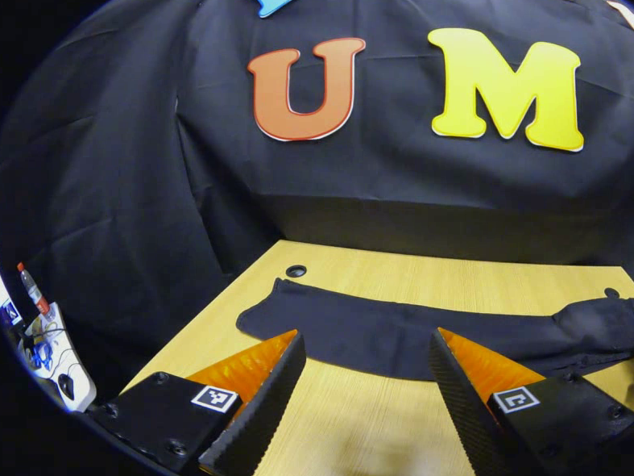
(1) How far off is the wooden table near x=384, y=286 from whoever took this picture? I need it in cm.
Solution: I'd say 58.6 centimeters.
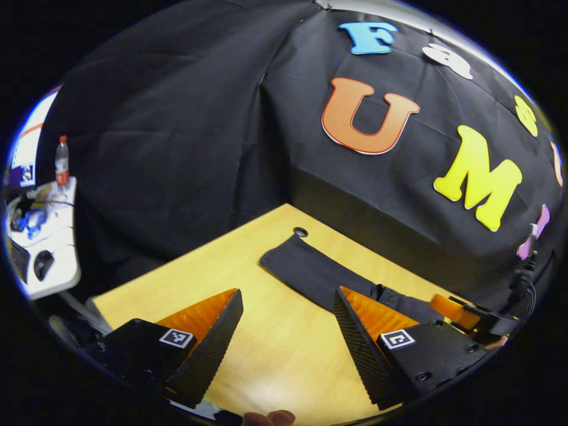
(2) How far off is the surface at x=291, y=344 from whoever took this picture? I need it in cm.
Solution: I'd say 27.3 centimeters.
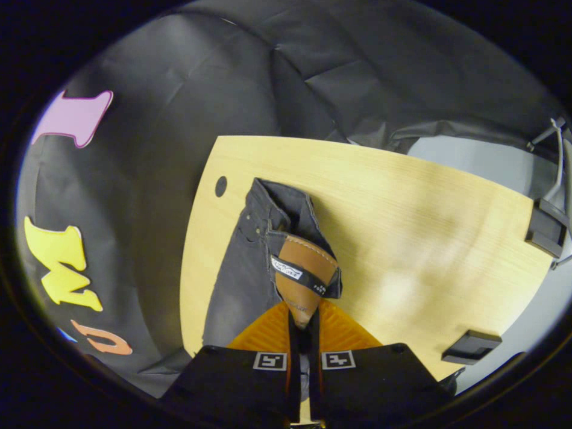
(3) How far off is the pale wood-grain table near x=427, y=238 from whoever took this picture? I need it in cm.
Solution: I'd say 16.0 centimeters.
